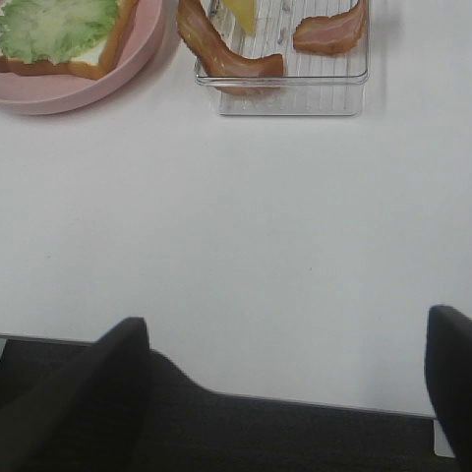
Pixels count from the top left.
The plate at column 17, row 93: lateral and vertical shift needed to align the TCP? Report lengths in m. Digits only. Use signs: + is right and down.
[-0.23, -0.02]
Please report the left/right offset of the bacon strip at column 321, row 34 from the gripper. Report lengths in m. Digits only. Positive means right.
0.04
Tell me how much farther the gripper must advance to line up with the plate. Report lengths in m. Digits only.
0.36
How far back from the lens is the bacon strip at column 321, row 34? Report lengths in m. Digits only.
0.42
